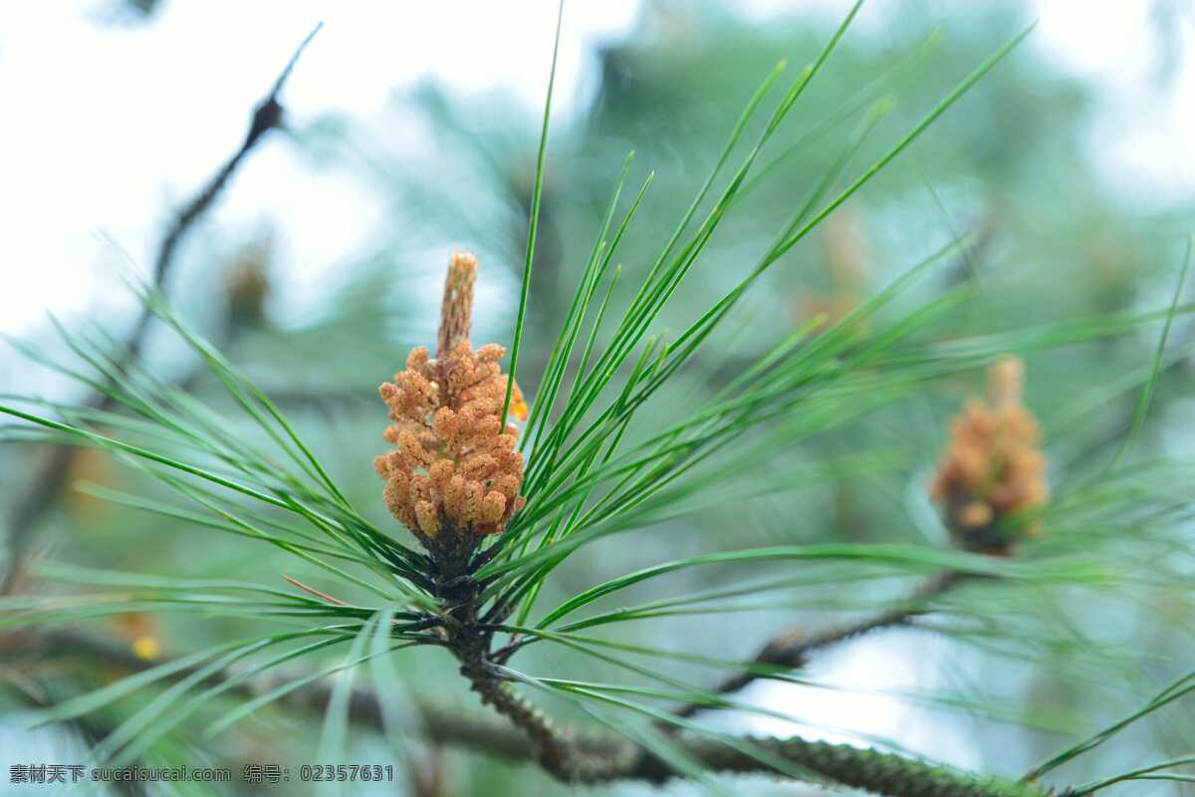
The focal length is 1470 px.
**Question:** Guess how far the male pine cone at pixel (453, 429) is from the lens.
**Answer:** approximately 26.1 cm

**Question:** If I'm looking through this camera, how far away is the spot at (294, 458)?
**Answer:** approximately 26.0 cm

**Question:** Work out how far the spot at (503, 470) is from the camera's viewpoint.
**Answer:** approximately 26.2 cm

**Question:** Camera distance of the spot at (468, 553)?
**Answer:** approximately 26.3 cm

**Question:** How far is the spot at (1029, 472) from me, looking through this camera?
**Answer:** approximately 36.5 cm

